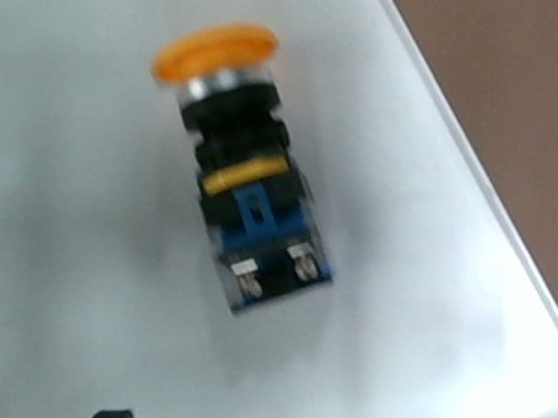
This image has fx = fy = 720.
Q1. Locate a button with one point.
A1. (x=240, y=169)

